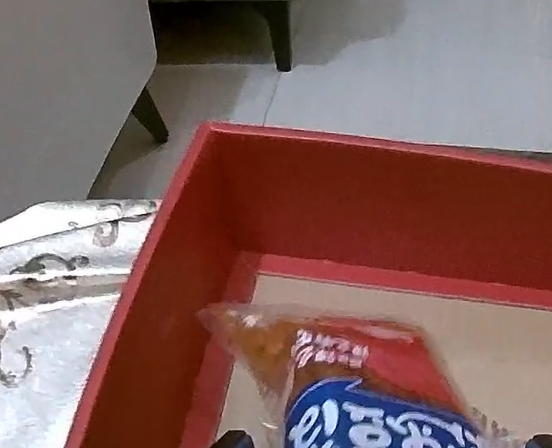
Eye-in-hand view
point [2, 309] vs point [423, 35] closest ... point [2, 309]
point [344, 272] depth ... 25.7 centimeters
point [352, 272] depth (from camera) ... 25.7 centimeters
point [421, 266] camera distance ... 25.0 centimeters
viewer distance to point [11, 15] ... 39.2 centimeters
